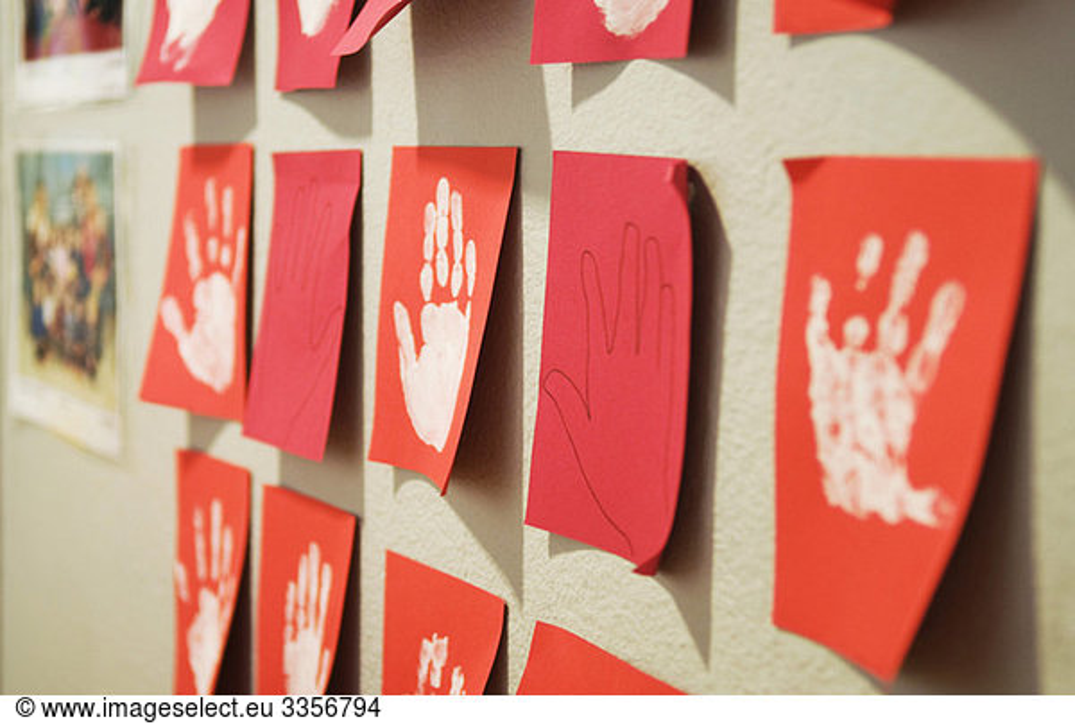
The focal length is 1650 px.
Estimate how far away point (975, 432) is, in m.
0.676
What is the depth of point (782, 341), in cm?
74.8
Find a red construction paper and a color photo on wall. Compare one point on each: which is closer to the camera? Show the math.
Red construction paper: at (887, 384), depth ≈ 70.8 cm
Color photo on wall: at (67, 298), depth ≈ 137.7 cm
Comparison: 70.8 < 137.7
Closer to the camera: red construction paper
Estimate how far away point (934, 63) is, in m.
0.695
